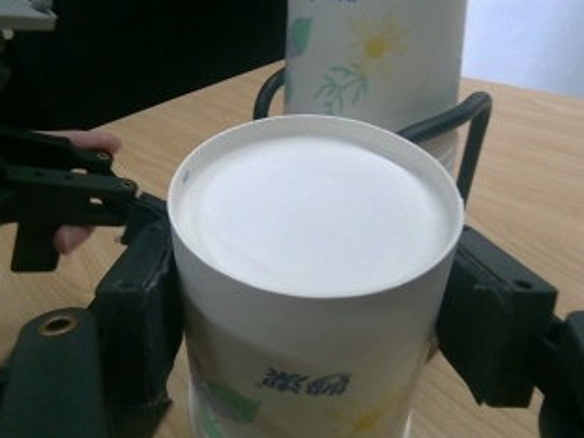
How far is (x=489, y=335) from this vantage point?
74mm

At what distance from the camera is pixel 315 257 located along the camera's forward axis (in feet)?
0.228

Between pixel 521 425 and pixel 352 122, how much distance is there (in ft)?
0.552

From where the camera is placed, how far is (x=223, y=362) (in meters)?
0.073

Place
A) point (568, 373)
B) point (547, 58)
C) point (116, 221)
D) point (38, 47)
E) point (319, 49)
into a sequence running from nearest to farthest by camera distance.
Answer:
point (568, 373) < point (319, 49) < point (116, 221) < point (38, 47) < point (547, 58)

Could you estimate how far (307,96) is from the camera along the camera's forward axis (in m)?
0.140

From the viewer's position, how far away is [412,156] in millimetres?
85

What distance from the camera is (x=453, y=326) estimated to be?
0.275 feet

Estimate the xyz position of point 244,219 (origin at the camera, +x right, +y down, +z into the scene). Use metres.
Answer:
(-0.009, 0.000, 0.075)

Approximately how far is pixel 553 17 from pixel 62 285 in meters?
1.781

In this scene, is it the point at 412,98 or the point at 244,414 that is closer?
the point at 244,414

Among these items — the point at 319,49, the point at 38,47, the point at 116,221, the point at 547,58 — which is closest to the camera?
the point at 319,49

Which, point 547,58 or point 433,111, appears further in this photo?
point 547,58

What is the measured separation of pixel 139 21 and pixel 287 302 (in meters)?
1.261

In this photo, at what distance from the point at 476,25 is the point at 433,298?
6.206ft

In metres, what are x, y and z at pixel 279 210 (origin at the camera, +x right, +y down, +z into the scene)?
(-0.002, -0.002, 0.076)

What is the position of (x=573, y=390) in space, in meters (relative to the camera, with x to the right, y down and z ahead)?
(0.043, 0.027, 0.065)

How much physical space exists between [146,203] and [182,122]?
0.333 metres

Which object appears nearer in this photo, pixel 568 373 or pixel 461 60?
pixel 568 373

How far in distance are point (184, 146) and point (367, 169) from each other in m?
0.363

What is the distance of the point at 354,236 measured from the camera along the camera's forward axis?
73 mm

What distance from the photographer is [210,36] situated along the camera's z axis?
1277 mm

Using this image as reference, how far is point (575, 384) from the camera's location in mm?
60
